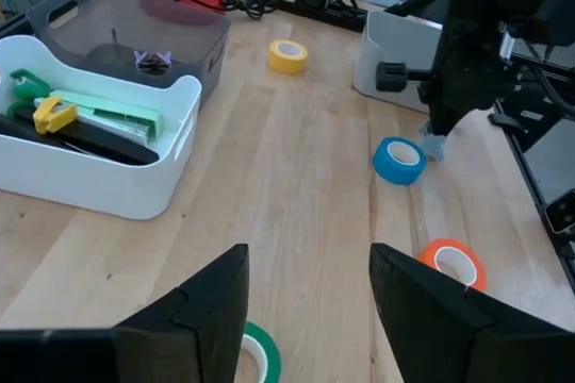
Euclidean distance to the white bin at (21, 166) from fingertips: 10.9 inches
